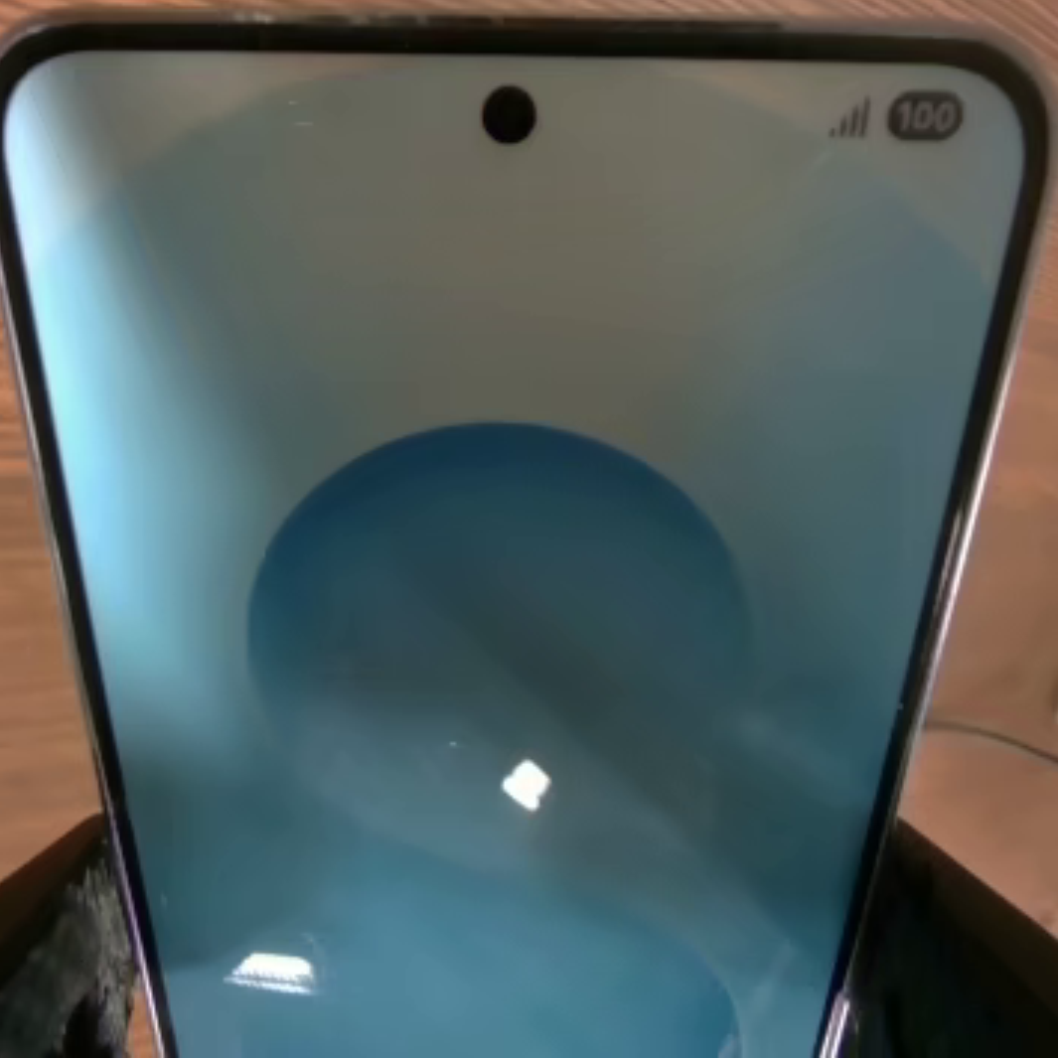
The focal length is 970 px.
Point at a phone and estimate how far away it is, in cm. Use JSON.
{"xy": [514, 302], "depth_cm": 6.7}
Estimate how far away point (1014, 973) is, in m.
0.063
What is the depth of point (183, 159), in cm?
6.3
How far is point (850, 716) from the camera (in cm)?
8.0
